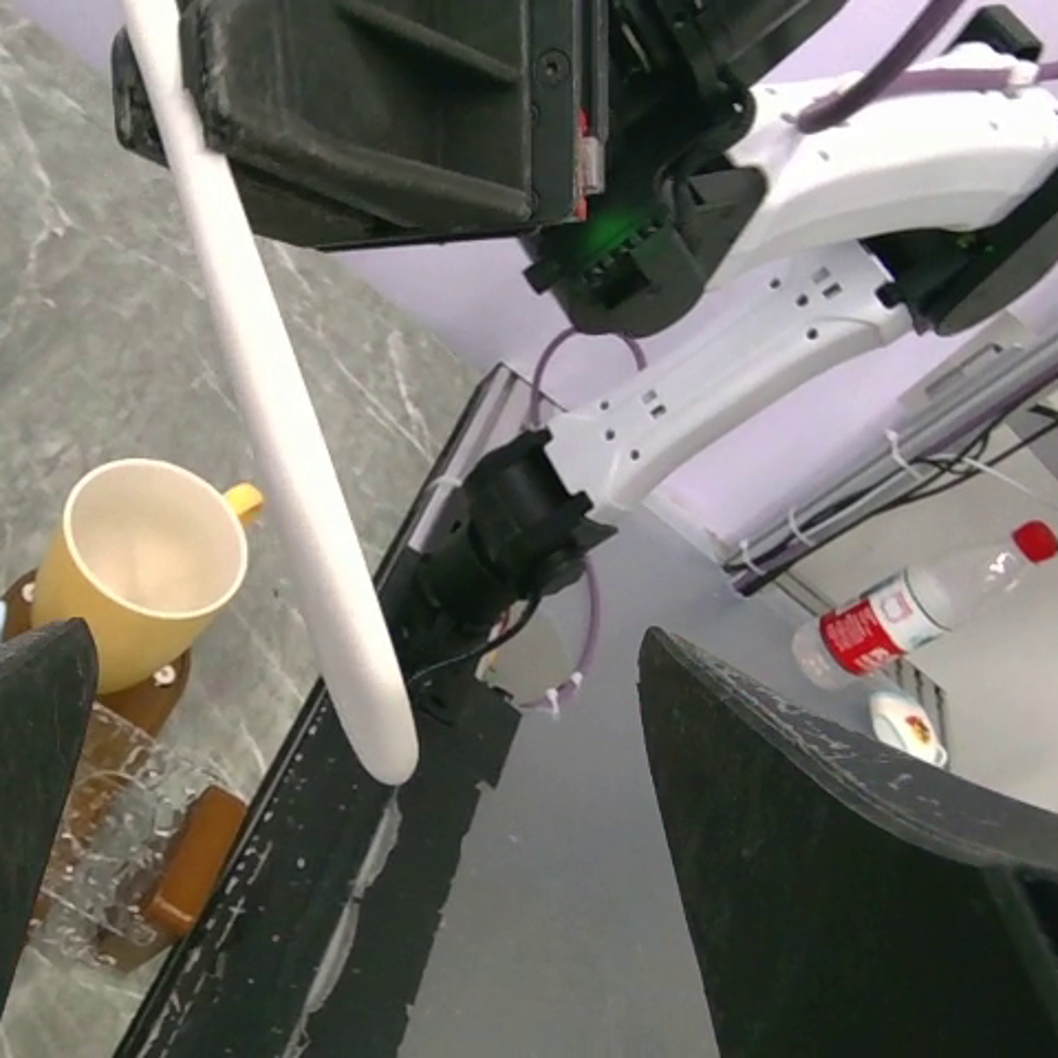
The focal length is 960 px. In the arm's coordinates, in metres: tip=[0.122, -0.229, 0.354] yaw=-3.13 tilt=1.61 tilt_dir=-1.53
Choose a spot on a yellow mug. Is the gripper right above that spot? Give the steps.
Yellow mug: pixel (146, 552)
Spot straight below the gripper: (362, 646)
Error right in the picture ≈ 0.011 m (measured in the arm's xy plane; from this camera angle, the point appears left of the landing spot)
Error up in the picture ≈ 0.208 m
Picture right, in the arm's axes = (cos(yaw), sin(yaw)) = (cos(-3.13), sin(-3.13)) = (-1.000, -0.012)
Picture up, in the arm's axes = (-sin(yaw), cos(yaw)) = (0.012, -1.000)
Move = error right · picture right + error up · picture up = 0.011 · (-1.000, -0.012) + 0.208 · (0.012, -1.000) = (-0.009, -0.208) m
New position = tip + move = (0.122, -0.229) + (-0.009, -0.208) = (0.113, -0.437) m
Length of the move = √((-0.009)² + (-0.208)²) = 0.208 m
Lined up (within 0.02 m)? 0.208 ≥ 0.02, so no
